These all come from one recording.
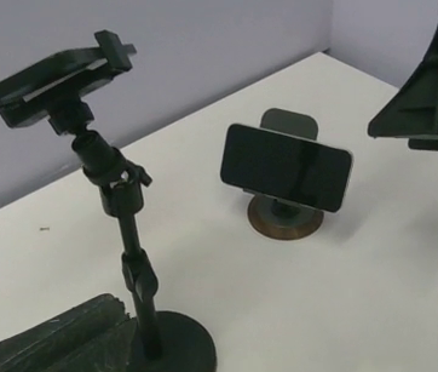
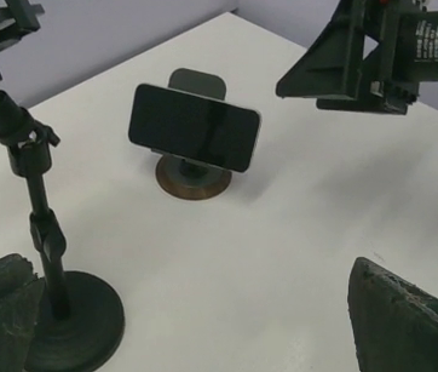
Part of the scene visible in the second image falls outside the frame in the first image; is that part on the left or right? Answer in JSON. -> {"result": "right"}
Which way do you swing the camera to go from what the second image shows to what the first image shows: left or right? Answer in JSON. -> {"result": "left"}
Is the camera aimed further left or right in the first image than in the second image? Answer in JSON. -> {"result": "left"}
